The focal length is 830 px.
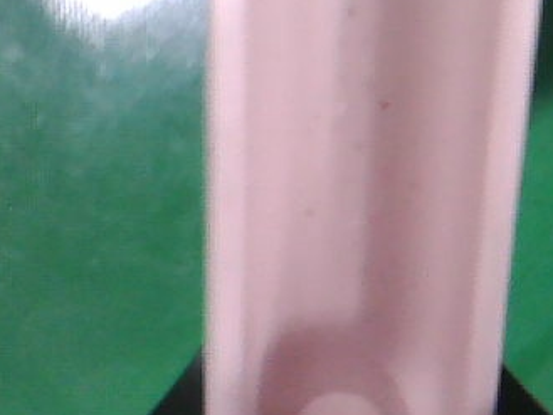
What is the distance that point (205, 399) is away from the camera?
0.09 metres

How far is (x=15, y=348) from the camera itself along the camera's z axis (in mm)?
235

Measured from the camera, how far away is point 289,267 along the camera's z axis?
101 mm

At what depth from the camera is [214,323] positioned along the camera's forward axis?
0.315ft

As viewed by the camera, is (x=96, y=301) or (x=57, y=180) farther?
(x=96, y=301)

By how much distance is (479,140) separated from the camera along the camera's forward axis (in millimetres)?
97

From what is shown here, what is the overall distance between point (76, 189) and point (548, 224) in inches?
4.38

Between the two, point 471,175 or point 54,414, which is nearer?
point 471,175

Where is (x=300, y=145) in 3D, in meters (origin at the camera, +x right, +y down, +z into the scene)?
(0.003, -0.008, 0.102)

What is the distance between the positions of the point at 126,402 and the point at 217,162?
0.517ft

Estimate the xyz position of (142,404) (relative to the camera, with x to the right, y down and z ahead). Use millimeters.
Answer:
(-38, 56, 244)

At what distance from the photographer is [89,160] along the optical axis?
0.20 metres

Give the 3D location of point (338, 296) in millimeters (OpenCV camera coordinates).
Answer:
(8, 11, 102)

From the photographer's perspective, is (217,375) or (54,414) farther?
(54,414)

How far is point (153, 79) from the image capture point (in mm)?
182

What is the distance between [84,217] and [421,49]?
126 mm

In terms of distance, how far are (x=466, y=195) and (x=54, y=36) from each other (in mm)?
112

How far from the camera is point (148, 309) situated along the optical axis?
222 millimetres

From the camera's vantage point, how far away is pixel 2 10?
0.18 m

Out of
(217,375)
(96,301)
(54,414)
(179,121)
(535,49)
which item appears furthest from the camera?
(54,414)

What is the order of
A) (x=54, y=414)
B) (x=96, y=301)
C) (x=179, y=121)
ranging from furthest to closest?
(x=54, y=414) → (x=96, y=301) → (x=179, y=121)

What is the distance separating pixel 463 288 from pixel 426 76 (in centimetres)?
2.6
